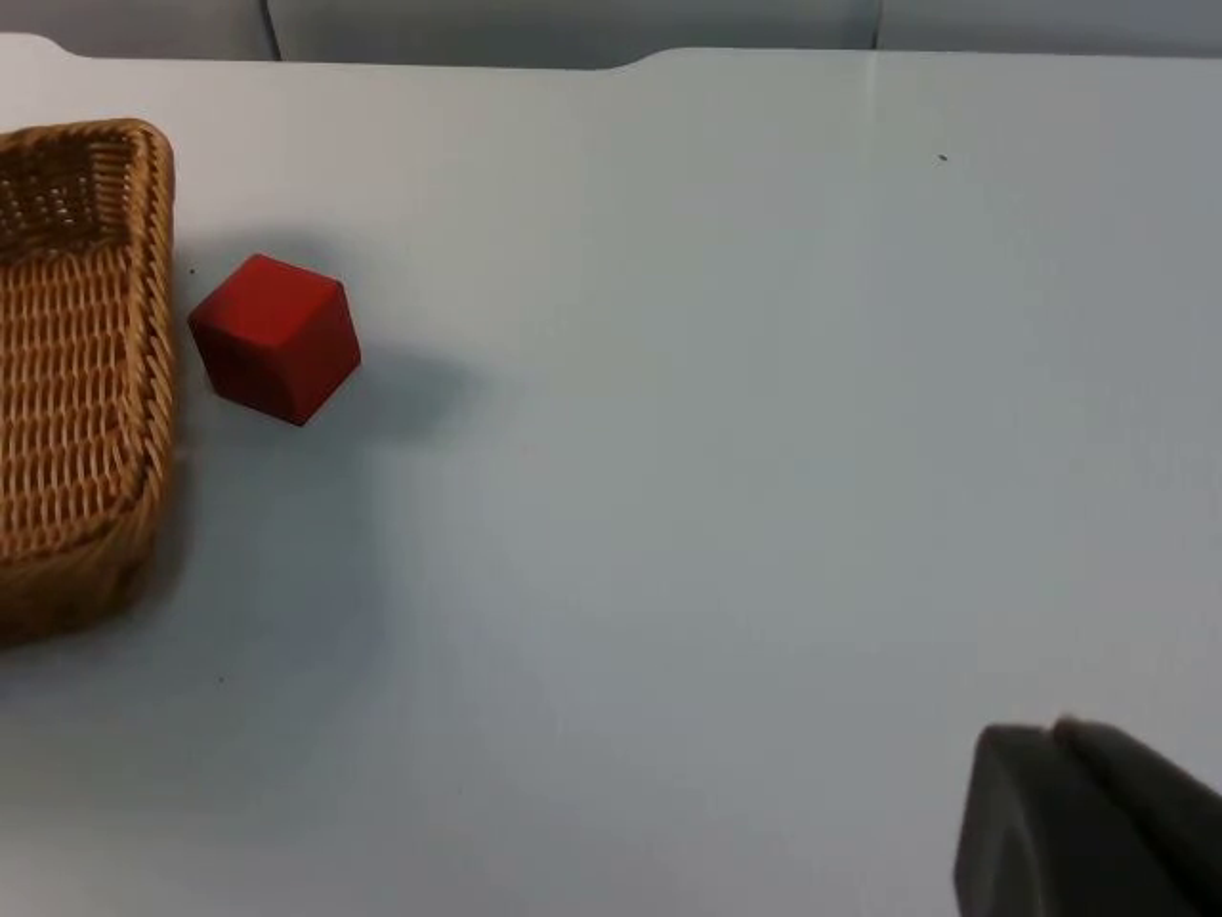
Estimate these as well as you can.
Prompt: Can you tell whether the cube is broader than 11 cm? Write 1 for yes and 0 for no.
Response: 0

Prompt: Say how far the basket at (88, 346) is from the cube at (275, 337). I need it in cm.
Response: 10.9 cm.

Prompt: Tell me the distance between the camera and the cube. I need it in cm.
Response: 50.3 cm.

